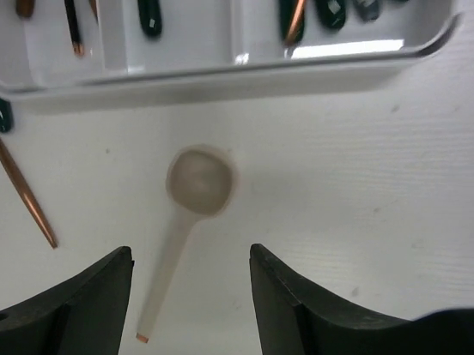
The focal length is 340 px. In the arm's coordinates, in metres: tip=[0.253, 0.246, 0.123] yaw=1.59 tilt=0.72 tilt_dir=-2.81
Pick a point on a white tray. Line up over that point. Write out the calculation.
White tray: pixel (215, 40)
Going straight down, the gripper lands at: (232, 209)
Error right in the image ≈ -0.009 m
Error up in the image ≈ 0.111 m
Image right, in the arm's axes = (cos(yaw), sin(yaw)) = (cos(1.59), sin(1.59)) = (-0.019, 1.000)
Image up, in the arm's axes = (-sin(yaw), cos(yaw)) = (-1.000, -0.019)
Move = error right × image right + error up × image up = -0.009 × (-0.019, 1.000) + 0.111 × (-1.000, -0.019) = (-0.111, -0.011) m
Goal = tip + move = (0.253, 0.246) + (-0.111, -0.011) = (0.142, 0.235) m
Length of the move = √((-0.111)² + (-0.011)²) = 0.112 m
Lined up already (within 0.02 m)? 0.112 ≥ 0.02, so no
